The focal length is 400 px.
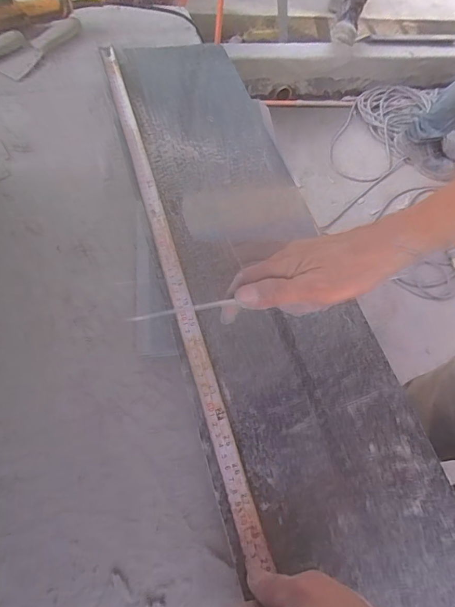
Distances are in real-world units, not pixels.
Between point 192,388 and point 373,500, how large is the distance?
19.3cm

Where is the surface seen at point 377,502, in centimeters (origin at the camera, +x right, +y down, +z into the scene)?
(13.6, 18.0, 36.4)

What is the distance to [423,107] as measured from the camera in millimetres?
2212

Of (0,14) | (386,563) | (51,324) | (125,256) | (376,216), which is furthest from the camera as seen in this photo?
(376,216)

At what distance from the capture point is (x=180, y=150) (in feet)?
1.797

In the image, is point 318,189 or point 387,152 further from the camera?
point 387,152

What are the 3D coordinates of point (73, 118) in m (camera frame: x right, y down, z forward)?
(-0.232, -0.279, 0.599)

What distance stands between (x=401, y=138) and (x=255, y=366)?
203.4 cm

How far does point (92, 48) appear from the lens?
0.641 metres

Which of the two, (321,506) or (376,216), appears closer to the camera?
(321,506)

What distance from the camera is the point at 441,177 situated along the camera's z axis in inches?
76.03

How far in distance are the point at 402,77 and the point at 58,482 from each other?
257.5 centimetres

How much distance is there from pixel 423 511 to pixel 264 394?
17.7 cm

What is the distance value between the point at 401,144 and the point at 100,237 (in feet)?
6.428

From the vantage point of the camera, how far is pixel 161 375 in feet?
1.393

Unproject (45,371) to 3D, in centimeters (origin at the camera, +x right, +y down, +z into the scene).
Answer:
(-18.8, 7.1, 41.3)

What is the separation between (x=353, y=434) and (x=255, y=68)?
1.953 meters

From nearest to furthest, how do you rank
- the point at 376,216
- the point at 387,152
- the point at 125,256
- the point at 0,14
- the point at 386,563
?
the point at 386,563 → the point at 125,256 → the point at 0,14 → the point at 376,216 → the point at 387,152

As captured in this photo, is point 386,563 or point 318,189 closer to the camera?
point 386,563

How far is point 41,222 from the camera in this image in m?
0.493

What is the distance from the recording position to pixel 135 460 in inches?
15.23

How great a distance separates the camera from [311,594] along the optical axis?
0.255 m

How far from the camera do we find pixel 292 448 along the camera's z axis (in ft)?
1.229
